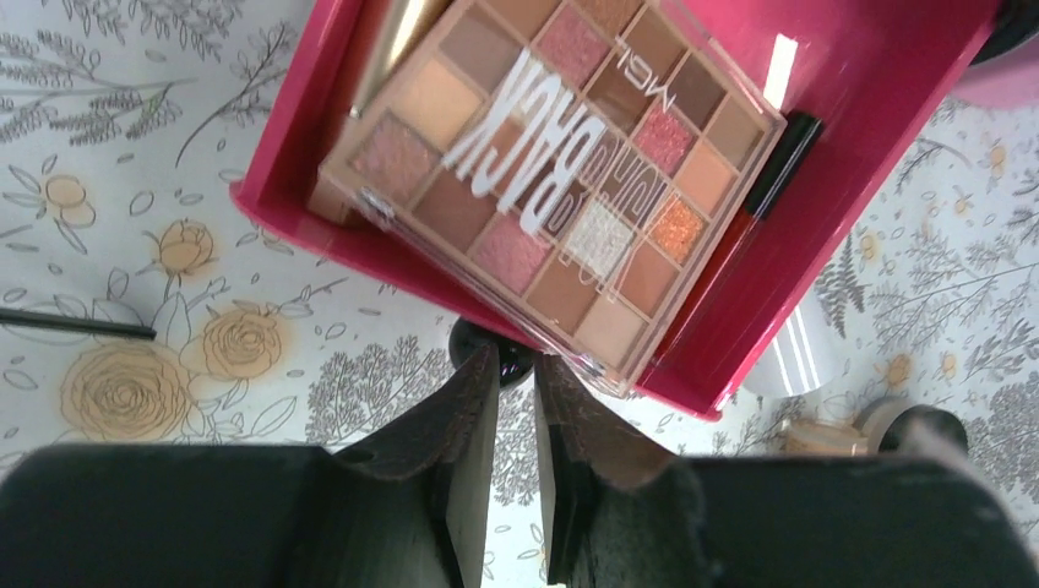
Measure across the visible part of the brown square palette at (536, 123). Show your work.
Real size ≈ 10.3 cm
Opposite edges: (423, 42), (710, 249)
Size in pixels = √((710 - 423)² + (249 - 42)²) = 354 px
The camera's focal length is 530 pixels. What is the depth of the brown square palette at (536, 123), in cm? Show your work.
Depth = focal length × real size / size in pixels = 530 × 10.3 / 354 = 15.4 cm
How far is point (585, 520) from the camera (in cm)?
6.1
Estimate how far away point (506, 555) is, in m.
0.244
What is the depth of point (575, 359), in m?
0.151
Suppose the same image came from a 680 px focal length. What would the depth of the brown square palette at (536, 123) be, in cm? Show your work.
Depth = focal length × real size / size in pixels = 680 × 10.3 / 354 = 19.8 cm
